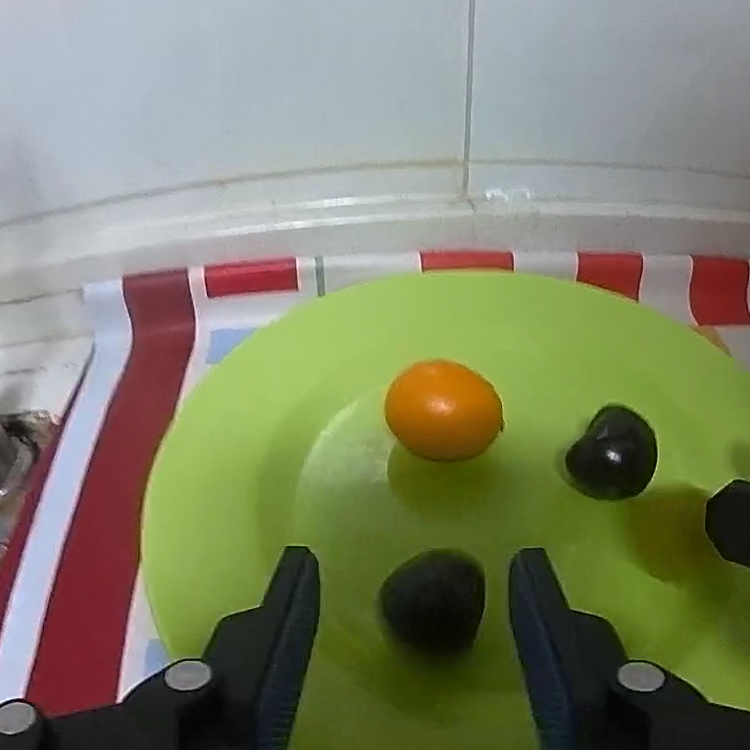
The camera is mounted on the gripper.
> How about the small orange fruit seen at (439, 406), does it exceed 2 cm across? Answer yes or no.
Yes.
> How much jaw opening does the dark green fruit seen at (433, 596) require in centimeters? Just the number.
2.6
> Looking at this photo, is the dark green fruit seen at (433, 596) or the round lime-green plastic plate farther from where the picture was taken?
round lime-green plastic plate
> At what distance from the camera does the small orange fruit seen at (439, 406) appear in centimeters? Just the number.
18.4
